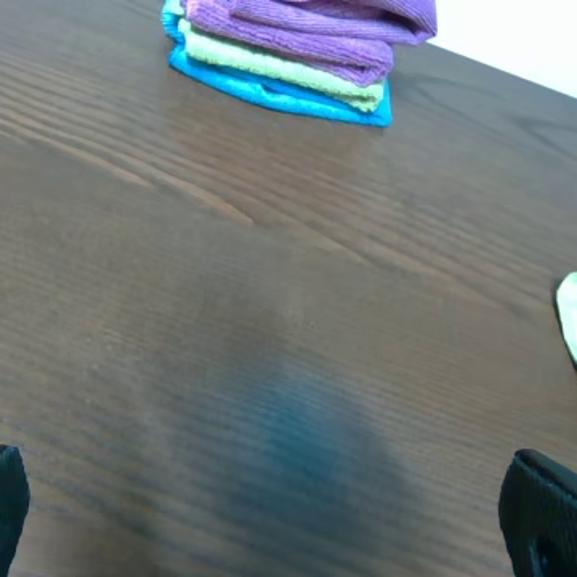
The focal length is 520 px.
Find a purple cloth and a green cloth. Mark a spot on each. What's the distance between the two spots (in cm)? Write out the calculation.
Purple cloth: pixel (338, 32), depth: about 35.1 cm
Green cloth: pixel (210, 48), depth: about 35.7 cm
Offset across the image: about 8.8 cm
Depth offset = 35.7 - 35.1 = 0.6 cm
Straight-line distance = sqrt(offset across the image^2 + depth offset^2) = sqrt(8.8^2 + 0.6^2) = 8.8 cm
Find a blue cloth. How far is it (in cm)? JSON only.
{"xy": [271, 93], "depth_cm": 37.8}
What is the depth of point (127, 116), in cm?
34.0
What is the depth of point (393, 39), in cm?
36.3
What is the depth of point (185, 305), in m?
0.258
